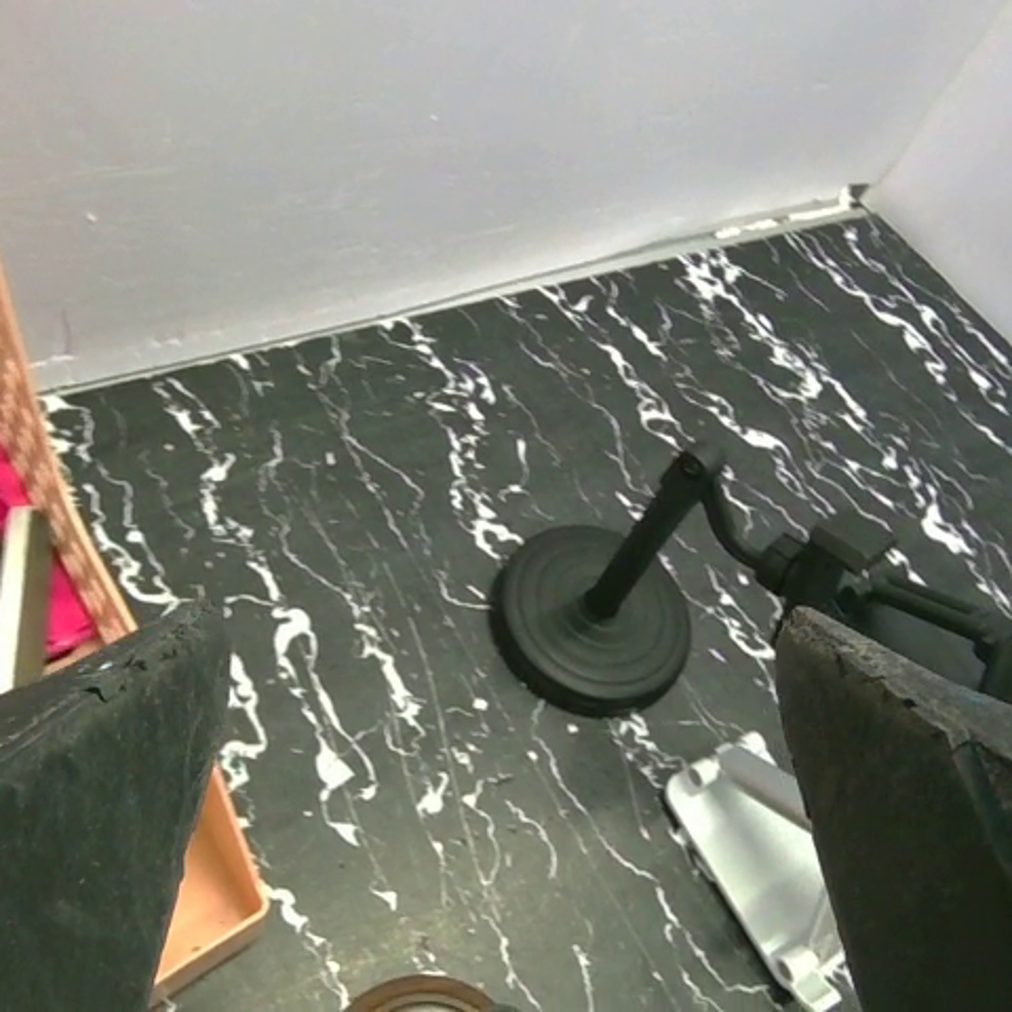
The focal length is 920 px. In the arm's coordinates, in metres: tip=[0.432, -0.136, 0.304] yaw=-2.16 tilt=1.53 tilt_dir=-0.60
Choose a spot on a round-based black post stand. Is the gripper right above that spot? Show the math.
Round-based black post stand: at (589, 623)
Spot straight below the gripper: (311, 971)
Gap right in the image ≈ 0.122 m
Gap up in the image ≈ 0.174 m
Image right, in the arm's axes = (cos(yaw), sin(yaw)) = (cos(-2.16), sin(-2.16)) = (-0.556, -0.831)
Image up, in the arm's axes = (-sin(yaw), cos(yaw)) = (0.831, -0.556)
Move = gap right × image right + gap up × image up = 0.122 × (-0.556, -0.831) + 0.174 × (0.831, -0.556) = (0.077, -0.198) m
New position = tip + move = (0.432, -0.136) + (0.077, -0.198) = (0.509, -0.334) m
Distance to move = √(0.077² + (-0.198)²) = 0.212 m
Lined up (within 0.02 m)? 0.212 ≥ 0.02, so no
